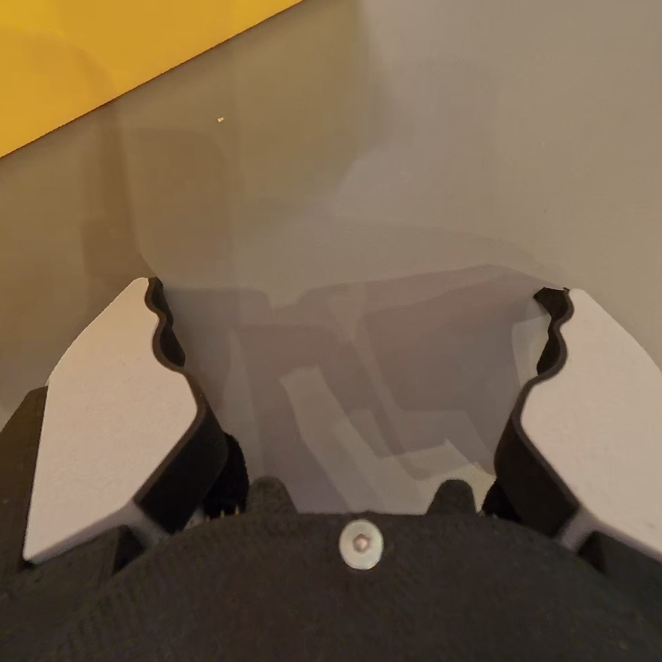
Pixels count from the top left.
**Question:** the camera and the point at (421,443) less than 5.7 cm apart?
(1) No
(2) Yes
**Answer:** (1) No

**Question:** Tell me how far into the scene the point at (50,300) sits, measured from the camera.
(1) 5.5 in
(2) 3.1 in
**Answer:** (1) 5.5 in

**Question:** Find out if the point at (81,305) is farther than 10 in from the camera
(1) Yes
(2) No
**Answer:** (2) No

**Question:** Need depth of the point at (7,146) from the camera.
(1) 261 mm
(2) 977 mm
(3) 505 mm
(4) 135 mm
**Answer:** (4) 135 mm

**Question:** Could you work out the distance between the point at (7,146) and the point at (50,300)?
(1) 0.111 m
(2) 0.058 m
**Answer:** (2) 0.058 m

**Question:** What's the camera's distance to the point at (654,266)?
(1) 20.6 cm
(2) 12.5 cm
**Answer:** (2) 12.5 cm

